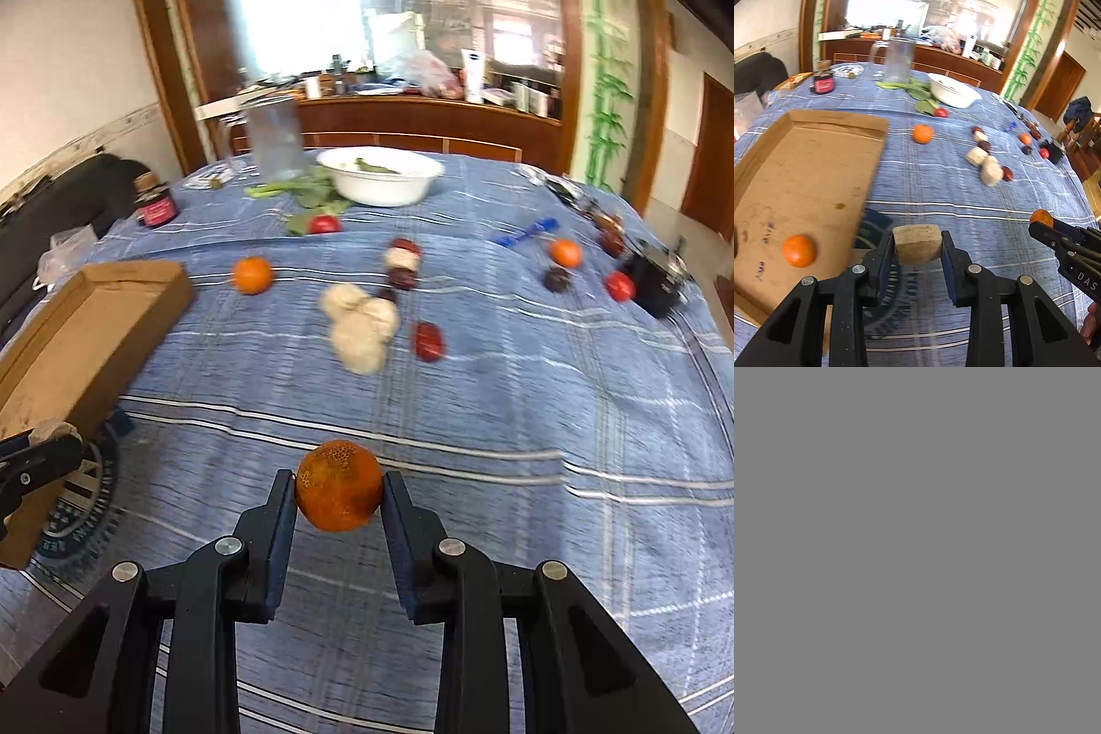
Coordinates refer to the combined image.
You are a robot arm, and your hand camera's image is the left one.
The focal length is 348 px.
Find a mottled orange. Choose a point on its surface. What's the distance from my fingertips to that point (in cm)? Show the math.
Where the fingertips would meet: at (337, 484), depth ≈ 12.9 cm
Mottled orange: at (339, 485), depth ≈ 10.5 cm
Ahead = object depth - fingertip depth = 10.5 - 12.9 = -2.4 cm
Right of the fingertips ≈ 0.0 cm
Down from the fingertips ≈ -0.6 cm
Distance = sqrt(ahead^2 + right^2 + down^2) = sqrt((-2.4)^2 + 0.0^2 + (-0.6)^2) = 2.5 cm
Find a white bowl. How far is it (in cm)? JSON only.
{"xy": [380, 175], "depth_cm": 31.7}
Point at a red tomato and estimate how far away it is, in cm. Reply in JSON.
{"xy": [620, 286], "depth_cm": 23.4}
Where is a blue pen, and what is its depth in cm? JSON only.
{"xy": [527, 232], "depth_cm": 31.6}
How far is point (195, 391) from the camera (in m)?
0.236
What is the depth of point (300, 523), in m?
0.173
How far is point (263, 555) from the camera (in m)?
0.075
